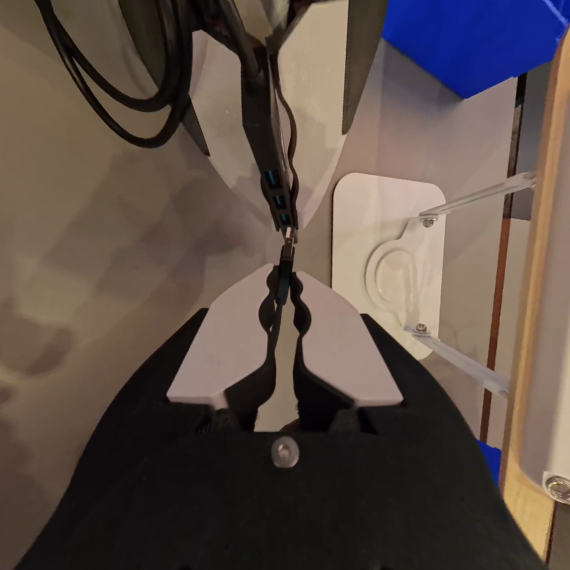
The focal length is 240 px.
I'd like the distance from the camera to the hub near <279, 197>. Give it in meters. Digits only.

0.123

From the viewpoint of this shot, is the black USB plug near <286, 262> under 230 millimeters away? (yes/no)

Yes

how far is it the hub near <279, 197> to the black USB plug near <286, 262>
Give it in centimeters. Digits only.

3.4

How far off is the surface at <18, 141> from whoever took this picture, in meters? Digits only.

0.168

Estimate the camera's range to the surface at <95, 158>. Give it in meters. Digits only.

0.184

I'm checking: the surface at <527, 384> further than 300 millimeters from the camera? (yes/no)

No

